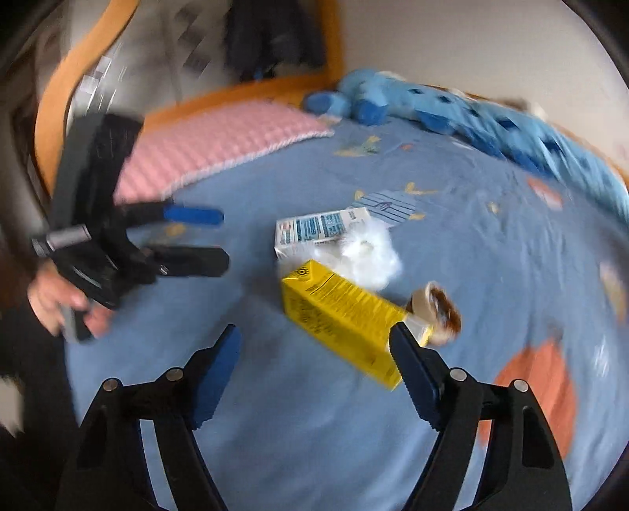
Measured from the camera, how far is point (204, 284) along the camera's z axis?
0.899 feet

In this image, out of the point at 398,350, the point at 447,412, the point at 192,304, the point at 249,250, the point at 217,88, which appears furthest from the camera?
the point at 217,88

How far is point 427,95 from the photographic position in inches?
26.12

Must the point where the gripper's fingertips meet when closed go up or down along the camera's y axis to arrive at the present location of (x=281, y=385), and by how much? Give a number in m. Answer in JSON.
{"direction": "down", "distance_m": 0.062}

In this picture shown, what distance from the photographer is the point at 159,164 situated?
422 mm

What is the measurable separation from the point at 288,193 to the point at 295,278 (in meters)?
0.262

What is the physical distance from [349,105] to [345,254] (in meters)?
0.891

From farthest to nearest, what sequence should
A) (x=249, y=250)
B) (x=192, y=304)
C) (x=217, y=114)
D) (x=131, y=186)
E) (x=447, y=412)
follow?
(x=217, y=114) > (x=131, y=186) > (x=249, y=250) > (x=192, y=304) > (x=447, y=412)

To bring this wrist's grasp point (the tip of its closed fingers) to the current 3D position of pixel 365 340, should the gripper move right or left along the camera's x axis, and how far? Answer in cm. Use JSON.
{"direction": "right", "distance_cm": 3.4}

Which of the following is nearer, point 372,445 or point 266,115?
point 372,445

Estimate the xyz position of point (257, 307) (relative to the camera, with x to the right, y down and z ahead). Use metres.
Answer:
(-0.058, 0.044, 0.242)

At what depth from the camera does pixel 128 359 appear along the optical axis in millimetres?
200

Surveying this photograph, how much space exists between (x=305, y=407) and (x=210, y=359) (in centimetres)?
11.5

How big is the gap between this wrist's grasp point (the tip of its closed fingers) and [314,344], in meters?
0.082

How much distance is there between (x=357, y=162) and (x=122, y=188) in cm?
54.3

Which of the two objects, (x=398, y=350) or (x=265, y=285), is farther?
(x=265, y=285)

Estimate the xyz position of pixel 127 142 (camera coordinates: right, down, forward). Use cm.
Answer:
(-13.7, -9.0, 12.1)

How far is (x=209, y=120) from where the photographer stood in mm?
549

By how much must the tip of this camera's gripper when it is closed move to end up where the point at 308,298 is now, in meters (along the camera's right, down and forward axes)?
(-0.005, -0.011, 0.054)

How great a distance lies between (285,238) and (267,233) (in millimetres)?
78

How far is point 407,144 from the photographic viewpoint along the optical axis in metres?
0.630

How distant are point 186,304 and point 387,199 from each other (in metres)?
0.340

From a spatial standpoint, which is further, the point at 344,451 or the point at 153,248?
the point at 344,451

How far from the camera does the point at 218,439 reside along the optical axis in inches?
5.66

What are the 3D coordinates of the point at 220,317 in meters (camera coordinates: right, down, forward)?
(-0.098, 0.055, 0.237)

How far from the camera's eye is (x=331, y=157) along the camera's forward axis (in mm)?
552

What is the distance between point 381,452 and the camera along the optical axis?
0.129 metres
